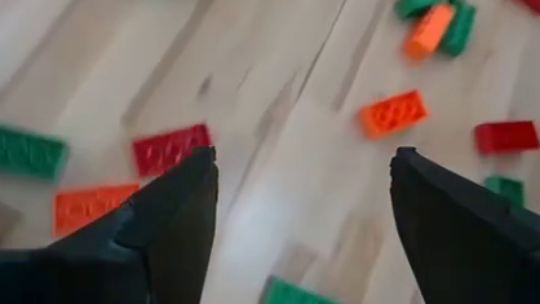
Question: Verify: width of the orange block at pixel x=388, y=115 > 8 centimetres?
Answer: No

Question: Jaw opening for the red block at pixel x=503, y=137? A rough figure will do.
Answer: Roughly 3 centimetres.

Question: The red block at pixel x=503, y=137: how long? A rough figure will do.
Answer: I make the red block at pixel x=503, y=137 about 7 centimetres.

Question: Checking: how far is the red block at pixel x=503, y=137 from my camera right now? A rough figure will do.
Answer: Approximately 43 centimetres.

